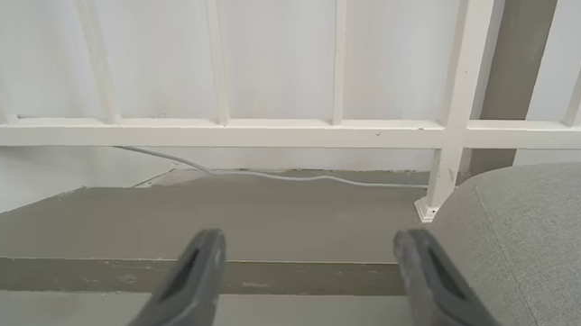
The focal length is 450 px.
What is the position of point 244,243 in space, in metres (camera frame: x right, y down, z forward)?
(-0.077, 0.142, 0.767)

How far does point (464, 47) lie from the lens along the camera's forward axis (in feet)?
2.288

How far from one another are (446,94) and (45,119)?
71.0 centimetres

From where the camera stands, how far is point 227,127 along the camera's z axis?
0.762 m

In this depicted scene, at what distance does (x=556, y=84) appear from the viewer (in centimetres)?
89.5

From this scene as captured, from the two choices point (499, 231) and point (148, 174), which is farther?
point (148, 174)

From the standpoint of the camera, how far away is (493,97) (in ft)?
3.143

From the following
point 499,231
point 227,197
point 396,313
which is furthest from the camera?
point 227,197

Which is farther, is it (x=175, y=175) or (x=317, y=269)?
(x=175, y=175)

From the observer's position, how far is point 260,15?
933 millimetres

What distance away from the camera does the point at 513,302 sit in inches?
12.58

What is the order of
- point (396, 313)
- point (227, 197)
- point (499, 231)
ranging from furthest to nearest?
point (227, 197) → point (396, 313) → point (499, 231)

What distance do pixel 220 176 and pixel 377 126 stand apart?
399 mm

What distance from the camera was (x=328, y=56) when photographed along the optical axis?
964 mm

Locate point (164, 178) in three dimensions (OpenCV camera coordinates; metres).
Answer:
(-0.287, 0.037, 1.024)

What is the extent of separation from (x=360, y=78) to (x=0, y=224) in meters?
0.782

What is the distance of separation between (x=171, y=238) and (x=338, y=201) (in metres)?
0.334

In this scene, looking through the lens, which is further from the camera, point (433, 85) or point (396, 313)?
point (433, 85)

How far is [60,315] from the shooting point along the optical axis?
717mm

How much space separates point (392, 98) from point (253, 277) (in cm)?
51.5

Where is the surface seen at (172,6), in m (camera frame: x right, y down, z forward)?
(-0.233, -0.311, 0.915)

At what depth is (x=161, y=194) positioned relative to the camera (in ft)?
3.073

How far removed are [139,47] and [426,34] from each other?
23.43 inches
